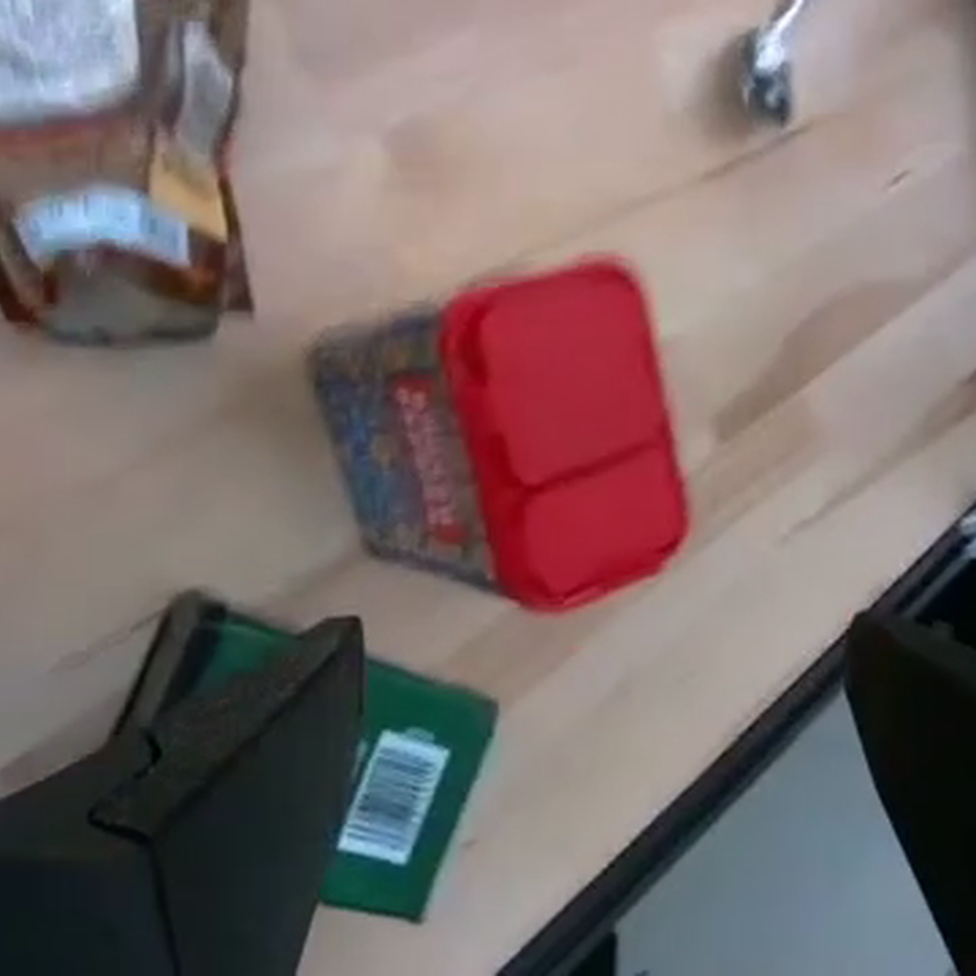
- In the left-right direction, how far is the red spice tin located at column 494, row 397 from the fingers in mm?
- 17 mm left
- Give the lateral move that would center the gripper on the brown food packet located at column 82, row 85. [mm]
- 102 mm left
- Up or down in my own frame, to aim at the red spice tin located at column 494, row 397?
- up
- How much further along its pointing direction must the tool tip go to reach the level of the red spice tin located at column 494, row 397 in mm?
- roughly 62 mm
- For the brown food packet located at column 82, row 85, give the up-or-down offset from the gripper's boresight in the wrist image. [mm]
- 74 mm up
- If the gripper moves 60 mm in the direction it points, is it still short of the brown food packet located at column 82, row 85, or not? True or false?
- true
